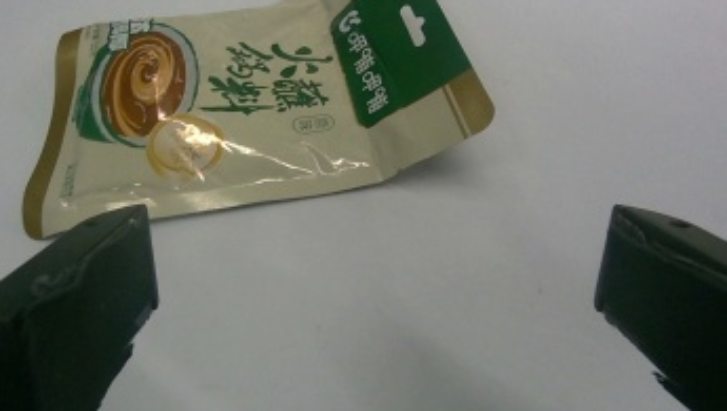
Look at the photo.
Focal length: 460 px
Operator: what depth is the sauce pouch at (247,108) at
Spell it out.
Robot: nineteen centimetres
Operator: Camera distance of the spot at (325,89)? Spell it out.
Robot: twenty centimetres
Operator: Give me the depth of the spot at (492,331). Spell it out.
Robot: fifteen centimetres
